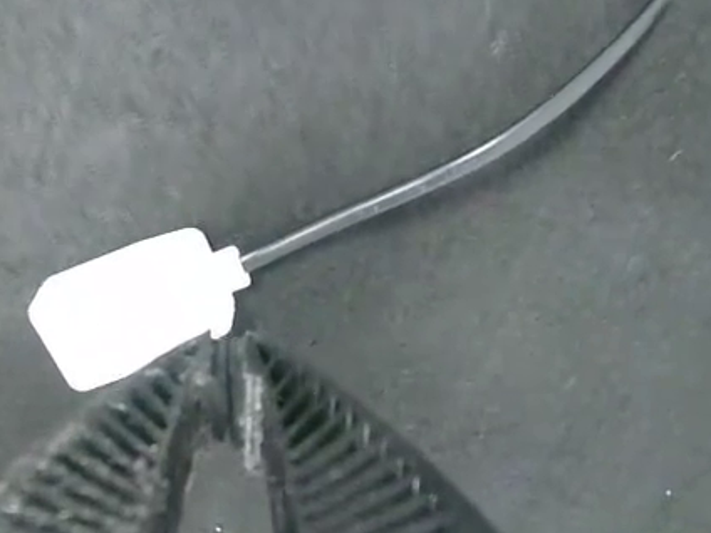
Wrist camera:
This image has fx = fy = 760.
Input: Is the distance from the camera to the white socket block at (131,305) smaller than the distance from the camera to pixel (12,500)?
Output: No.
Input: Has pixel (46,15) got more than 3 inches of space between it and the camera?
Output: Yes.
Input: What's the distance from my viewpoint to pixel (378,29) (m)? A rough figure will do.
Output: 0.19 metres.
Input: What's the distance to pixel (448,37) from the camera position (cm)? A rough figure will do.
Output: 19 centimetres.
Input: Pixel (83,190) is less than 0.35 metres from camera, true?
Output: Yes.
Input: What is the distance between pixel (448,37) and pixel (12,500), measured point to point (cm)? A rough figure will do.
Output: 15 centimetres.
